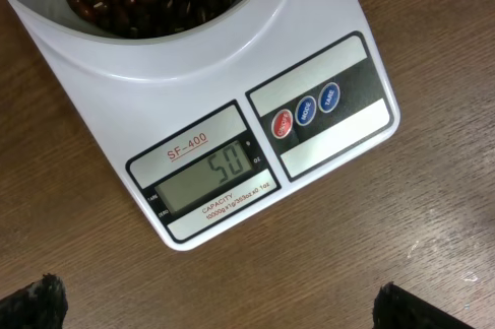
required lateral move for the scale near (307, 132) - right
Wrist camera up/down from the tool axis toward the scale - up
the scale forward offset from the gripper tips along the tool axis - 104 millimeters
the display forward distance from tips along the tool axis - 92 millimeters
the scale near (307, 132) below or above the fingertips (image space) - above
